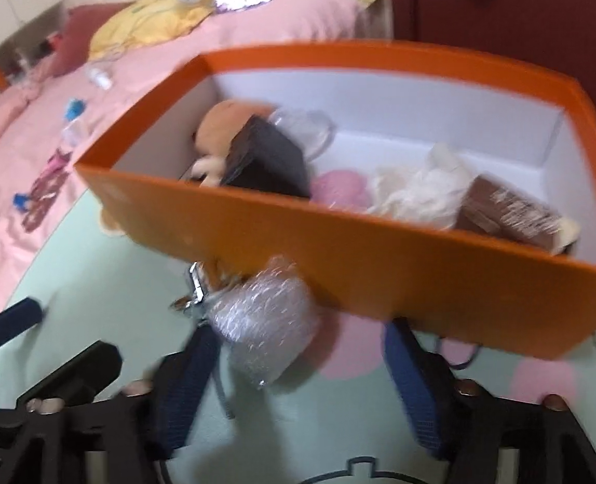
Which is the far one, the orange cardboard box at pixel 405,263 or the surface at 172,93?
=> surface at 172,93
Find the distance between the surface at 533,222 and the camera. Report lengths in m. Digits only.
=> 0.079
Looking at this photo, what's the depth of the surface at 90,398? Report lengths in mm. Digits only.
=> 94
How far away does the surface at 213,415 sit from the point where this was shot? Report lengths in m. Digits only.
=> 0.117
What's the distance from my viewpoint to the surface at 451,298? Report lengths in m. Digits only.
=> 0.093
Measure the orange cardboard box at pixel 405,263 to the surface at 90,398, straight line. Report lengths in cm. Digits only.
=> 12.4
